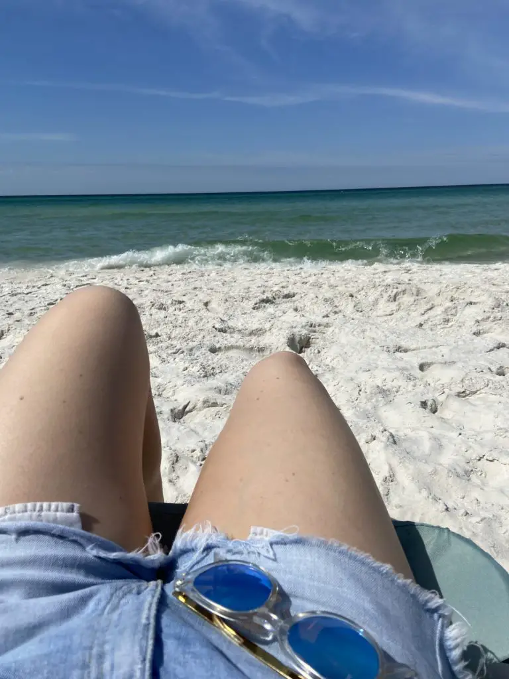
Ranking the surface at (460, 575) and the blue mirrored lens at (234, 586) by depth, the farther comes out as the surface at (460, 575).
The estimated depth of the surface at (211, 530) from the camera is 0.545 meters.
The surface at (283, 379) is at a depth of 0.675 meters.
